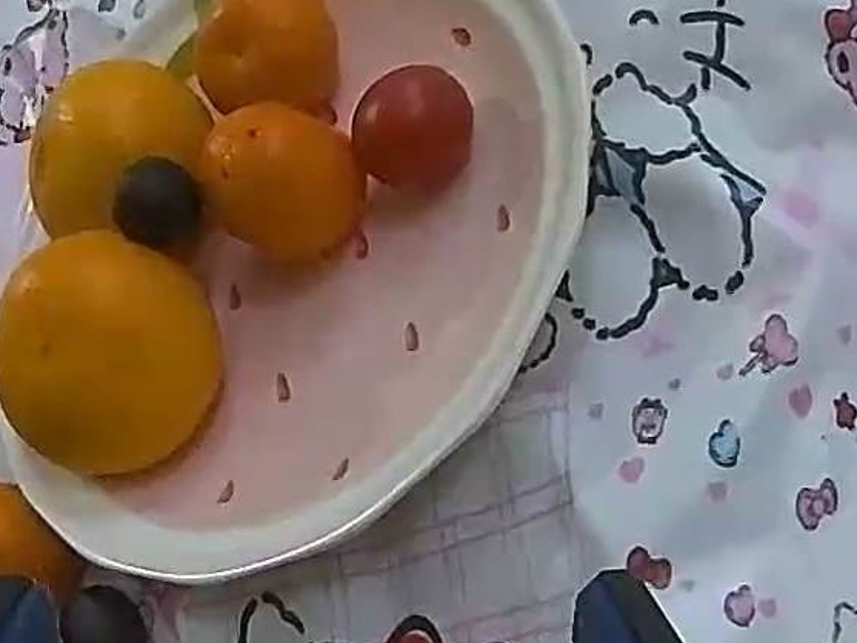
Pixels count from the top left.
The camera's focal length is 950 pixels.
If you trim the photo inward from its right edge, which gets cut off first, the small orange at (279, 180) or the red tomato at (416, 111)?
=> the red tomato
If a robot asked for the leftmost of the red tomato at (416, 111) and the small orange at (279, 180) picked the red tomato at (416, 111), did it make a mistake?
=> yes
